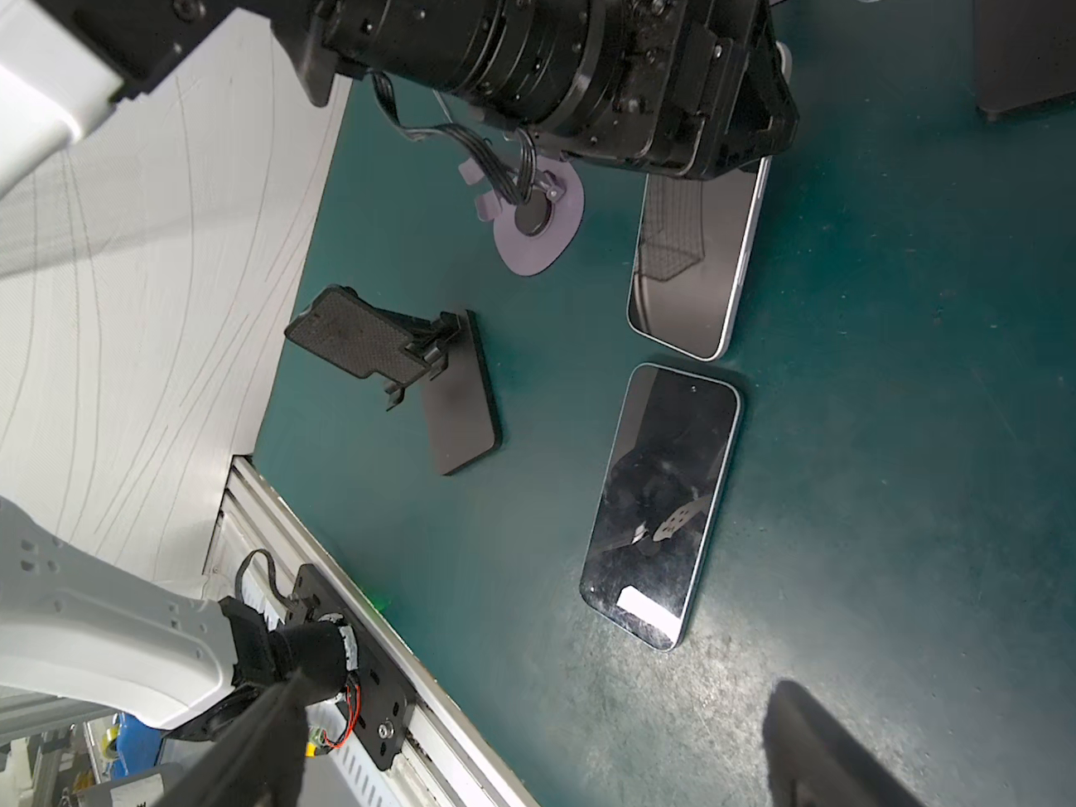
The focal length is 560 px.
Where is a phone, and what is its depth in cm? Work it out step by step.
Pixel: (680, 408)
Opposite edges: (624, 628), (691, 374)
Apparent span = √((691 - 624)² + (628 - 374)²) = 263 px
Real span ≈ 14.5 cm
Distance from the camera = focal length × real span / apparent span = 560 × 14.5 / 263 = 30.9 cm
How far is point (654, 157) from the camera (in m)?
0.211
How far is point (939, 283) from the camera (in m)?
0.256
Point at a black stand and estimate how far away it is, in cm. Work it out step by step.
Pixel: (365, 340)
Opposite edges: (334, 286), (499, 432)
Apparent span = √((499 - 334)² + (432 - 286)²) = 220 px
Real span ≈ 15.1 cm
Distance from the camera = focal length × real span / apparent span = 560 × 15.1 / 220 = 38.4 cm
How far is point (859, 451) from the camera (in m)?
0.269
